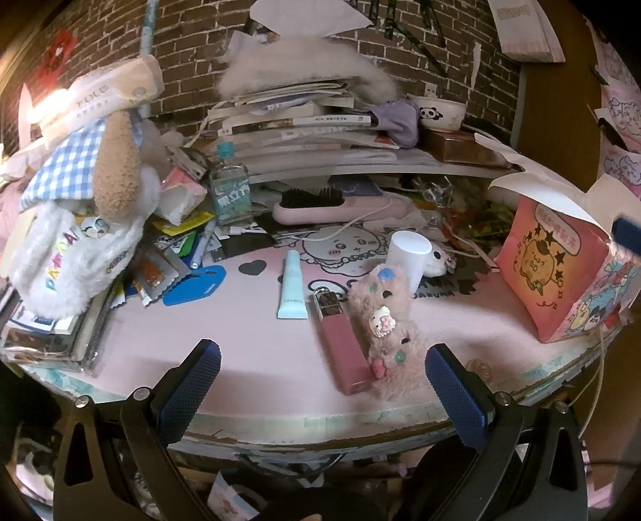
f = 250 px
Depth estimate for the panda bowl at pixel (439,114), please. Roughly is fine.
Looks like 33 cm.
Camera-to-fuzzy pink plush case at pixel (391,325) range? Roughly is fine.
Estimated at 16 cm.
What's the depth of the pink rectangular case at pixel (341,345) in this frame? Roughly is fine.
Around 16 cm.
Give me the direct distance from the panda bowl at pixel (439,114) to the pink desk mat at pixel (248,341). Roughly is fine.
Approximately 44 cm.
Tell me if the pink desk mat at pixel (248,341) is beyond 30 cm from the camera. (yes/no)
No
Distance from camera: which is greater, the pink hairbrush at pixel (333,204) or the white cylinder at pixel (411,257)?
It's the pink hairbrush.
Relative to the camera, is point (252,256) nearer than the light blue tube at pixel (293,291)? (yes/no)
No
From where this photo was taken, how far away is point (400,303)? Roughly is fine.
18 cm from the camera.
